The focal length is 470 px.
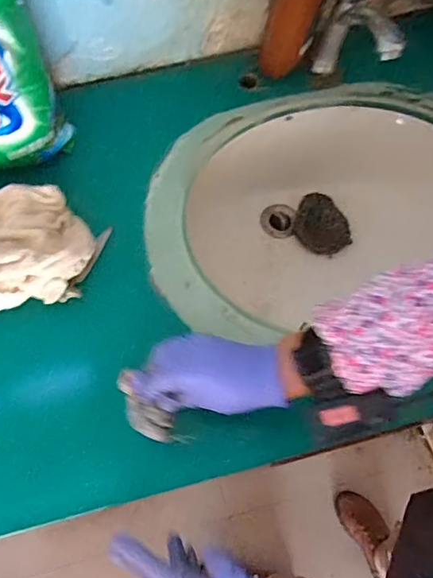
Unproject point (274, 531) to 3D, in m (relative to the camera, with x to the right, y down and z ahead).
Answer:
(0.141, 0.602, 1.123)

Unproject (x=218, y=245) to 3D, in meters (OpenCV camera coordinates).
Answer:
(-0.004, -0.057, 0.744)

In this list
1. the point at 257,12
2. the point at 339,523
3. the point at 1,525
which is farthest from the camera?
the point at 339,523

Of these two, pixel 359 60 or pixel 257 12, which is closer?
pixel 257 12

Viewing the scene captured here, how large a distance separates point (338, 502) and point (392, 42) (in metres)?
0.998

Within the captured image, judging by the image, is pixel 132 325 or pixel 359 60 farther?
pixel 359 60

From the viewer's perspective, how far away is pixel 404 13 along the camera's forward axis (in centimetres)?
78.2

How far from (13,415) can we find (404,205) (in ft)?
2.007

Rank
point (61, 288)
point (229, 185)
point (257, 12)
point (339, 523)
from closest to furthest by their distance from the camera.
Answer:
point (61, 288) < point (257, 12) < point (229, 185) < point (339, 523)

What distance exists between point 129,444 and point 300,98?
1.607 ft

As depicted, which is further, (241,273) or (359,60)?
(359,60)

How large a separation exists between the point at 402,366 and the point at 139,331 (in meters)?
0.266

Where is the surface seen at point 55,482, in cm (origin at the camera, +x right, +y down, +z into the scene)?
(-16.0, 19.5, 42.5)

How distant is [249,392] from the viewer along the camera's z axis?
44.4 cm

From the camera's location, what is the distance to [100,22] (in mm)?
602

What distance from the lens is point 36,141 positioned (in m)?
0.552

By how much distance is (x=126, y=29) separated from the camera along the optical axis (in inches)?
24.59

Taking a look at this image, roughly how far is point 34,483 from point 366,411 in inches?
12.30

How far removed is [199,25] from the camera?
66.1 cm

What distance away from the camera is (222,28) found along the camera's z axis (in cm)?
67.6

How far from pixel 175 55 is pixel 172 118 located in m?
0.072

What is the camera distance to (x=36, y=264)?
0.469 m

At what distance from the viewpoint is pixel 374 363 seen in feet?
1.277
